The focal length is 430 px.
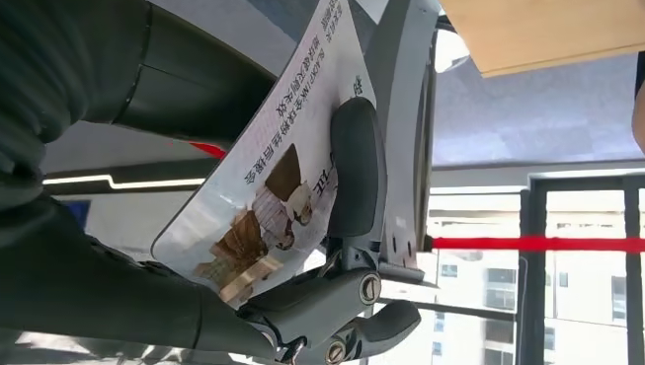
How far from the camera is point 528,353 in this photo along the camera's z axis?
2920mm

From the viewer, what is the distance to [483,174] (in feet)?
10.98

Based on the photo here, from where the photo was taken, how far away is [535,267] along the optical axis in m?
3.09

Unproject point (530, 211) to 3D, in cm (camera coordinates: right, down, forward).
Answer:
(166.9, 23.4, 332.7)

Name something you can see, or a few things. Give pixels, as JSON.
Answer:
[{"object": "ID card", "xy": [266, 190]}]

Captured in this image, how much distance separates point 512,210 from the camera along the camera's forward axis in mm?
3577

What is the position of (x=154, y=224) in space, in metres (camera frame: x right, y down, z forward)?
(-1.548, 0.391, 3.972)

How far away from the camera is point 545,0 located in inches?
17.70

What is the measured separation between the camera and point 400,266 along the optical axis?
4.013ft

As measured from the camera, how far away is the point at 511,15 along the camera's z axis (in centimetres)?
47.9

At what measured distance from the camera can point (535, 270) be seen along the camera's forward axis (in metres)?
3.08
